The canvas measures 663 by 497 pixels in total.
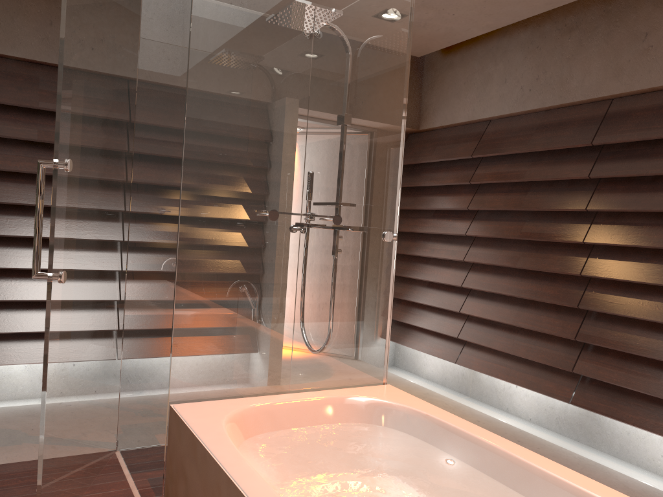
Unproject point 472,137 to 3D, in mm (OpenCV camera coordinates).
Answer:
(1054, -828, 4279)

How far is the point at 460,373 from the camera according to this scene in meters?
4.42

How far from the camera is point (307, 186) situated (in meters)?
2.14

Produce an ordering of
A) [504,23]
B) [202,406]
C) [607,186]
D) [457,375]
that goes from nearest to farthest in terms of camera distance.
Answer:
[202,406] → [607,186] → [504,23] → [457,375]

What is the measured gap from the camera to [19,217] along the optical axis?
340 cm

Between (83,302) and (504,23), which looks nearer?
(83,302)

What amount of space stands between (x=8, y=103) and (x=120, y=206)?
1.36 metres

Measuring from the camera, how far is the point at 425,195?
470 cm

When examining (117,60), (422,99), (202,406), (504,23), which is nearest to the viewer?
(202,406)

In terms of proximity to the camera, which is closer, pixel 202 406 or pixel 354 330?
pixel 202 406

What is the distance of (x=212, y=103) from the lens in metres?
1.95

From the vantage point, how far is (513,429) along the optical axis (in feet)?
11.3

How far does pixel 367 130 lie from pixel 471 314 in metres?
2.23

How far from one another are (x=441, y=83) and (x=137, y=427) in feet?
11.1

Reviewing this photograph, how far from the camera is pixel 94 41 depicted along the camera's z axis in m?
2.06

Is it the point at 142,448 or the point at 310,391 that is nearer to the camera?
the point at 310,391

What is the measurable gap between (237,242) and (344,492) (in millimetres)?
904

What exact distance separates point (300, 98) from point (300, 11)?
31 centimetres

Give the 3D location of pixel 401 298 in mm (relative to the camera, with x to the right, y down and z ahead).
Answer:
(585, 416, 4822)

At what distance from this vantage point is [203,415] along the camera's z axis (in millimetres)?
1837

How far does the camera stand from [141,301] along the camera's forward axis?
108 inches

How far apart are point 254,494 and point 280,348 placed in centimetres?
83

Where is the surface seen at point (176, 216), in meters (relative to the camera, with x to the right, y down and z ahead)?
(-0.75, -0.16, 2.79)
